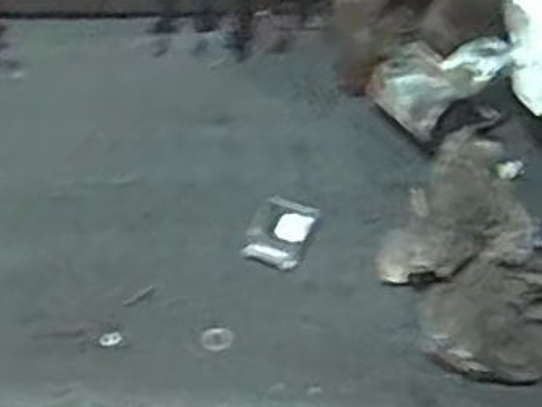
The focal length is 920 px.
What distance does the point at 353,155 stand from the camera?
3.459ft

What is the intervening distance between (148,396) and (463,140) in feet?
1.41

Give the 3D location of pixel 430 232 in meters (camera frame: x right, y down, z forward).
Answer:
(0.159, 0.029, 0.933)

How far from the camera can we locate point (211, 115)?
1.11 meters

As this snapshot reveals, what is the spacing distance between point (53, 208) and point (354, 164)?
13.62 inches

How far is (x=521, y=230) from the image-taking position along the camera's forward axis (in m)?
0.96

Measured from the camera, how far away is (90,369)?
2.957 feet

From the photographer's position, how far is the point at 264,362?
0.89m

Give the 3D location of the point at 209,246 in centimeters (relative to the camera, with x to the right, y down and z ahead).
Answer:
(-6.6, 4.7, 98.3)

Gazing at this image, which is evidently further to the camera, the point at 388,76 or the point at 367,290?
the point at 388,76

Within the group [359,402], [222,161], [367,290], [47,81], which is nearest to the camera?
[359,402]

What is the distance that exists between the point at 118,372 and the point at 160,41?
1.593 ft

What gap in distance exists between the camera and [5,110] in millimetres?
1142

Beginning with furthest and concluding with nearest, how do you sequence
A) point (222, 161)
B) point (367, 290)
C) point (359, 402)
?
1. point (222, 161)
2. point (367, 290)
3. point (359, 402)

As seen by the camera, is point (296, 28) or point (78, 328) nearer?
point (78, 328)

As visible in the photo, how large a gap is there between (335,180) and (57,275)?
32.4 cm

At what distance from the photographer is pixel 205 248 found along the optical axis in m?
0.98

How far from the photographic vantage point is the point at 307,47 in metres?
1.14

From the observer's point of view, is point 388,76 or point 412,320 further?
point 388,76

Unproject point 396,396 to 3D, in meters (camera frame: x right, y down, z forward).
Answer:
(0.116, 0.180, 0.858)

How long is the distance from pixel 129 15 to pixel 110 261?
415mm

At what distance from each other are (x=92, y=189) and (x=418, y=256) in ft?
1.26

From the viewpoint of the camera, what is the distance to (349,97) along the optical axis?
1.10m
